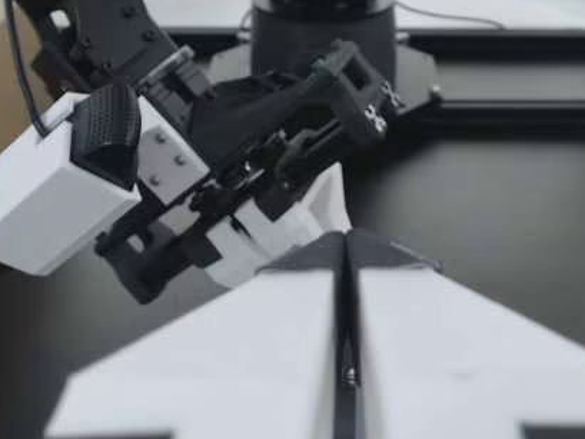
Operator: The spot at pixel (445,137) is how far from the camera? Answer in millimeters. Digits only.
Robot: 740
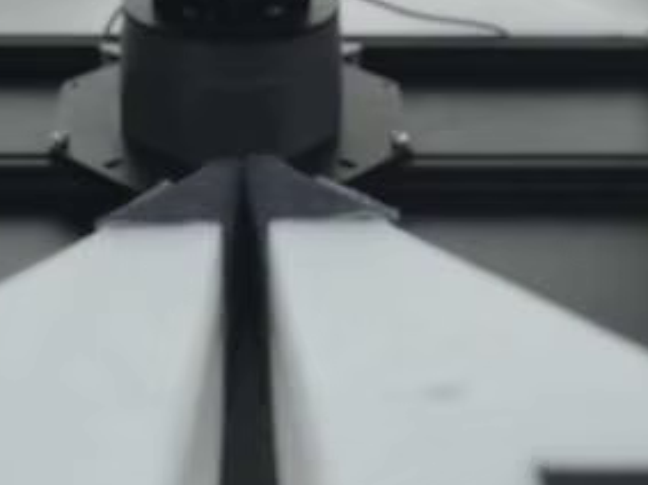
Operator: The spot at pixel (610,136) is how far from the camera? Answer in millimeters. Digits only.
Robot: 869
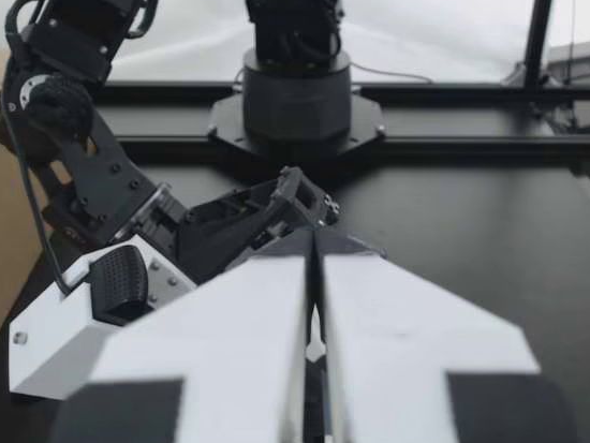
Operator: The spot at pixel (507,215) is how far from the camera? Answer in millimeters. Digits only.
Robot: 658
